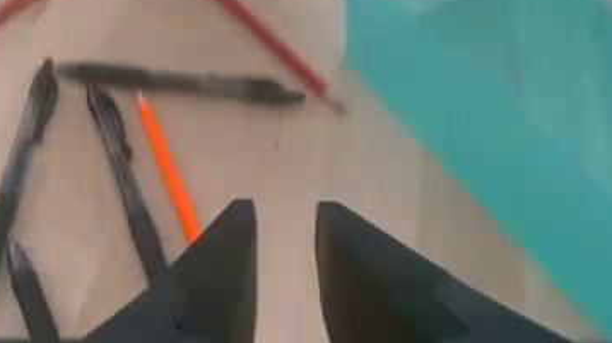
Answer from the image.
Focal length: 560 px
Prompt: Is the tool tip left of the pens near (x=130, y=181)? Answer yes or no.
Response: No

Prompt: Robot self-check: advance 0.3 meters in gripper direction; still short of the pens near (x=130, y=181)? Answer yes or no.
Response: No

